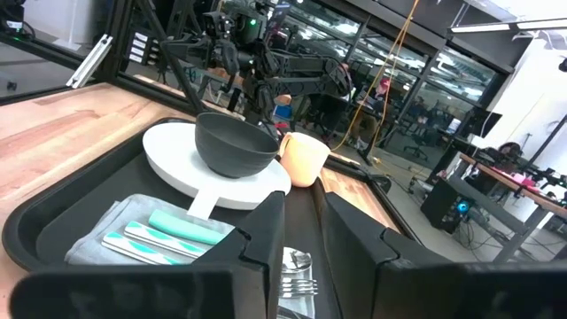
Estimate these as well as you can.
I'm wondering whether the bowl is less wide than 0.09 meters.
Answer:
No.
